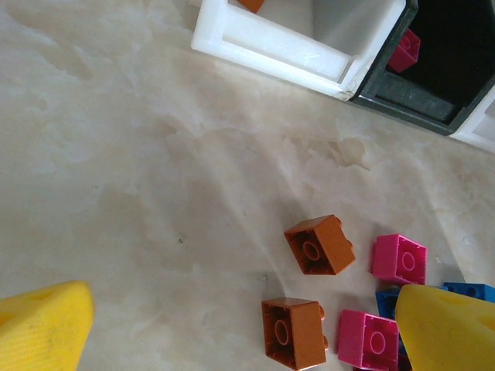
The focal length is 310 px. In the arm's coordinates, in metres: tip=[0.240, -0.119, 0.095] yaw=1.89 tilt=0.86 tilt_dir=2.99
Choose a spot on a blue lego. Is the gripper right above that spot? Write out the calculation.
Blue lego: at (482, 291)
Going straight down, the gripper lands at: (172, 289)
Gap right in the image ≈ 0.235 m
Gap up in the image ≈ -0.003 m
Image right, in the arm's axes = (cos(yaw), sin(yaw)) = (cos(1.89), sin(1.89)) = (-0.314, 0.949)
Image up, in the arm's axes = (-sin(yaw), cos(yaw)) = (-0.949, -0.314)
Move = gap right × image right + gap up × image up = 0.235 × (-0.314, 0.949) + (-0.003) × (-0.949, -0.314) = (-0.071, 0.224) m
Goal = tip + move = (0.240, -0.119) + (-0.071, 0.224) = (0.169, 0.105) m
Distance to move = √((-0.071)² + 0.224²) = 0.235 m
Lined up (within 0.02 m)? 0.235 ≥ 0.02, so no
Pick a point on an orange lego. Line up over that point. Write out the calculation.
Orange lego: at (322, 249)
Going straight down, the gripper lands at: (172, 289)
Gap right in the image ≈ 0.084 m
Gap up in the image ≈ 0.024 m
Image right, in the arm's axes = (cos(yaw), sin(yaw)) = (cos(1.89), sin(1.89)) = (-0.314, 0.949)
Image up, in the arm's axes = (-sin(yaw), cos(yaw)) = (-0.949, -0.314)
Move = gap right × image right + gap up × image up = 0.084 × (-0.314, 0.949) + 0.024 × (-0.949, -0.314) = (-0.049, 0.072) m
Goal = tip + move = (0.240, -0.119) + (-0.049, 0.072) = (0.191, -0.047) m
Distance to move = √((-0.049)² + 0.072²) = 0.087 m
Lined up to begin with (within 0.02 m)? 0.087 ≥ 0.02, so no
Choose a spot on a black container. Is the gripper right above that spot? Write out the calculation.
Black container: at (435, 94)
Going straight down, the gripper lands at: (172, 289)
Gap right in the image ≈ 0.192 m
Gap up in the image ≈ 0.151 m
Image right, in the arm's axes = (cos(yaw), sin(yaw)) = (cos(1.89), sin(1.89)) = (-0.314, 0.949)
Image up, in the arm's axes = (-sin(yaw), cos(yaw)) = (-0.949, -0.314)
Move = gap right × image right + gap up × image up = 0.192 × (-0.314, 0.949) + 0.151 × (-0.949, -0.314) = (-0.204, 0.135) m
Goal = tip + move = (0.240, -0.119) + (-0.204, 0.135) = (0.036, 0.016) m
Distance to move = √((-0.204)² + 0.135²) = 0.245 m
Lined up (within 0.02 m)? 0.245 ≥ 0.02, so no
